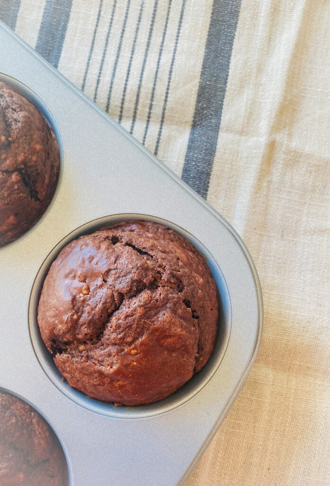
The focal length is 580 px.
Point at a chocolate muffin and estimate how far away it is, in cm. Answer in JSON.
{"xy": [129, 313], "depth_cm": 19.5}
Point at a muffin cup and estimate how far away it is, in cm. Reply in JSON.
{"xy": [184, 389], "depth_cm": 21.0}
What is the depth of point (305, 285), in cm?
26.0
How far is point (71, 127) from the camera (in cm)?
22.0
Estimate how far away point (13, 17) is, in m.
0.27
